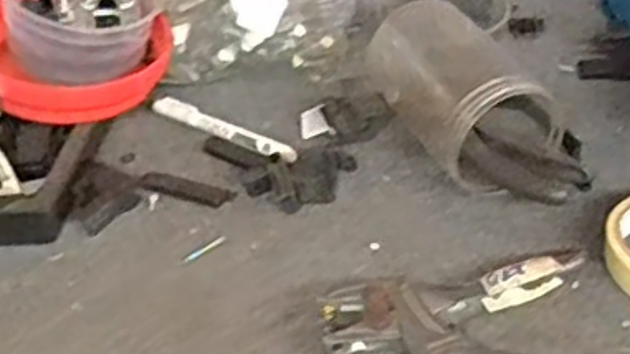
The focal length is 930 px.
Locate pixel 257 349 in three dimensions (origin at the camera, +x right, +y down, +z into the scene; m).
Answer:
(-0.033, 0.103, 0.572)

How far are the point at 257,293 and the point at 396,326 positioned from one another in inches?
4.29

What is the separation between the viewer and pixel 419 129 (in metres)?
0.668

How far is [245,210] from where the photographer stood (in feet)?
2.184

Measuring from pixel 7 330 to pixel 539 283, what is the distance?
0.326 m

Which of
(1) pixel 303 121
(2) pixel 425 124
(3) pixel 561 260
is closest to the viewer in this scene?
(3) pixel 561 260

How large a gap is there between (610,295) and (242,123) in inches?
12.57

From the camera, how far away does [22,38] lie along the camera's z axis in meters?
0.694

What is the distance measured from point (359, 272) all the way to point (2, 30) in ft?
1.049

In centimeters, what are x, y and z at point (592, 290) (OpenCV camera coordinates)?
(17.4, 7.2, 57.3)

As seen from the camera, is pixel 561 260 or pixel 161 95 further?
pixel 161 95

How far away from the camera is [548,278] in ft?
1.847

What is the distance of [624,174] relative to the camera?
643 mm

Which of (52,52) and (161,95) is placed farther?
(161,95)

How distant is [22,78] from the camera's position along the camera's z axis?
0.692 m

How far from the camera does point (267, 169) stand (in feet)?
2.160

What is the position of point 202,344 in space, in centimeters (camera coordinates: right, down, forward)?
(-6.6, 10.1, 58.3)

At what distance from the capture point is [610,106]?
0.705m

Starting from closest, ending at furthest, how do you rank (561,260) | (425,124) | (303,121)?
1. (561,260)
2. (425,124)
3. (303,121)

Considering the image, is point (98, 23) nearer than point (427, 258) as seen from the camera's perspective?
No

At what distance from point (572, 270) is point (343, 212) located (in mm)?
164

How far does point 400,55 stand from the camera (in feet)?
2.308

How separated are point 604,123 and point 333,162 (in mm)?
209
